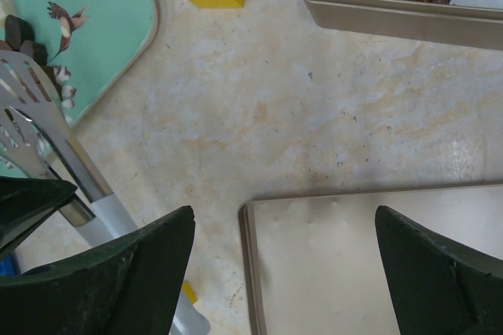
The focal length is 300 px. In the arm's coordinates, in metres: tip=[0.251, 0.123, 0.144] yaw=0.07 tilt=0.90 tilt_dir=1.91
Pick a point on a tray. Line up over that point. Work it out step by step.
Tray: at (316, 285)
Spot straight below the gripper: (332, 190)
Offset right in the picture ≈ -0.014 m
Offset up in the picture ≈ -0.090 m
Picture right, in the arm's axes = (cos(yaw), sin(yaw)) = (cos(0.07), sin(0.07)) = (0.998, 0.070)
Picture up, in the arm's axes = (-sin(yaw), cos(yaw)) = (-0.070, 0.998)
Move = offset right * picture right + offset up * picture up = -0.014 * (0.998, 0.070) + (-0.090) * (-0.070, 0.998) = (-0.008, -0.091) m
Target = tip + move = (0.251, 0.123) + (-0.008, -0.091) = (0.243, 0.032) m
Distance to move = sqrt((-0.008)^2 + (-0.091)^2) = 0.091 m
Lined up before moving (within 0.02 m)? 0.091 >= 0.02, so no
